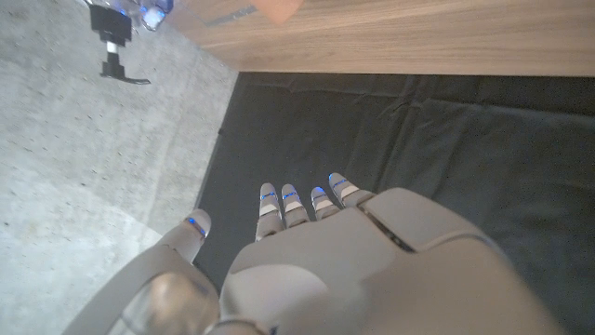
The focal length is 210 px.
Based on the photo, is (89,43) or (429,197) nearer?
(429,197)

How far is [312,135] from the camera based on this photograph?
624 mm

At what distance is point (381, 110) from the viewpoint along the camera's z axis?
0.51m

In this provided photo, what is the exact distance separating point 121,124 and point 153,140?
4.24 inches

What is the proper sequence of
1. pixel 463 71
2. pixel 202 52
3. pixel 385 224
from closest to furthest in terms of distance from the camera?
pixel 385 224 → pixel 463 71 → pixel 202 52

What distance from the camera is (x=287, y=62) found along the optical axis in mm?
672

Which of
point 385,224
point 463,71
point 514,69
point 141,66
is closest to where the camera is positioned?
point 385,224

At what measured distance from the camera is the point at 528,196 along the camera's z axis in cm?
34.1

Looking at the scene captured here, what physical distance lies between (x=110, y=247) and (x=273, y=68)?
35.14 inches

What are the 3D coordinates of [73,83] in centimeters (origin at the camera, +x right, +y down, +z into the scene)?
(-66.4, -24.8, 63.2)

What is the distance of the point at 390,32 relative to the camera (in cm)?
38.8

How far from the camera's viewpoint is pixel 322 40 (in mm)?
495

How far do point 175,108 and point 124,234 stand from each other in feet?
1.66

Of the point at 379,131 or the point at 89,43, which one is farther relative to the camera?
the point at 89,43

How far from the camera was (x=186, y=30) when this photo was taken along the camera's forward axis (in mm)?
725

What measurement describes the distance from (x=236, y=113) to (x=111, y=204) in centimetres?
56.6

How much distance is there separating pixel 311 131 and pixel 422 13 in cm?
35.6

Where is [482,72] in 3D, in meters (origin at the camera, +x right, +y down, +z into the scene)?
(0.360, -0.174, 0.395)

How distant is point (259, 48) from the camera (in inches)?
25.83

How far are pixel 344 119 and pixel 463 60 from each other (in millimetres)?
258

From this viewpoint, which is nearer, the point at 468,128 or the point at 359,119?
the point at 468,128

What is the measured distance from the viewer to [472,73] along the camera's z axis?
40.8 centimetres

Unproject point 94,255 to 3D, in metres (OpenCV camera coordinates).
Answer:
(-0.744, 0.286, 0.781)
